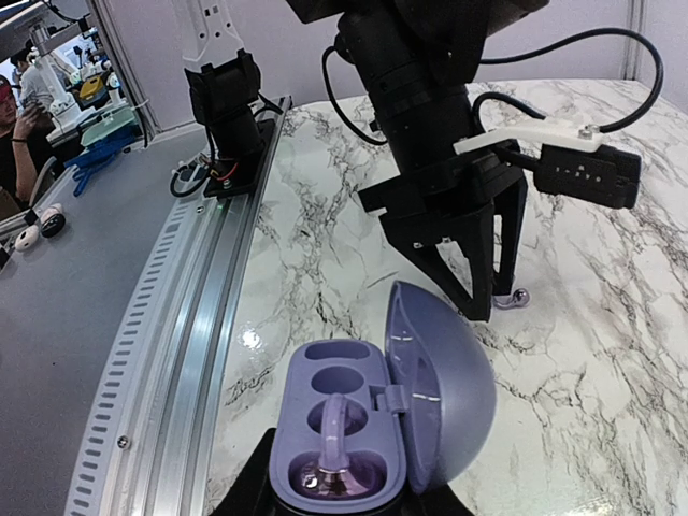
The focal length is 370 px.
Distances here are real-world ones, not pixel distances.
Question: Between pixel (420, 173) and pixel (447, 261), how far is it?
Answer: The distance is about 13.4 centimetres.

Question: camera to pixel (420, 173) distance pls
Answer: Somewhere near 17.5 centimetres.

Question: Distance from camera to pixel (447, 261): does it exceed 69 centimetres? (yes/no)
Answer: No

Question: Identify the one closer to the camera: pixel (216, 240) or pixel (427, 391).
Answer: Closer: pixel (427, 391)

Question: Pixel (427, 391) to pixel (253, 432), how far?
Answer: ~19.1 centimetres

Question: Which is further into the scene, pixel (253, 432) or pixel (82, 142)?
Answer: That would be pixel (82, 142).

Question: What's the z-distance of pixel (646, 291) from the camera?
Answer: 22.4 centimetres, roughly.

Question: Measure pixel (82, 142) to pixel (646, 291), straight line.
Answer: Around 97.7 centimetres, point to point.

